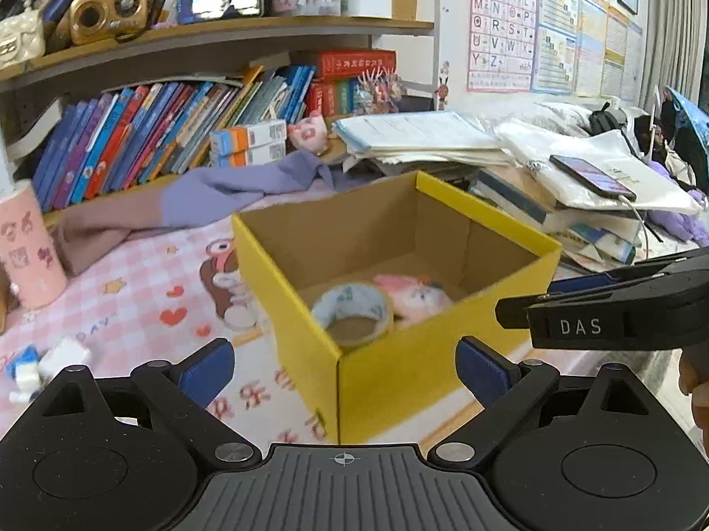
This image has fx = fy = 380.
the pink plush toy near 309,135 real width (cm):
7.5
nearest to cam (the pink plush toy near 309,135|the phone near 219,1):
phone
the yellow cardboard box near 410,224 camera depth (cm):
49.5
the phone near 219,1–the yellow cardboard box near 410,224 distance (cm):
52.0
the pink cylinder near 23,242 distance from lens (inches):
14.0
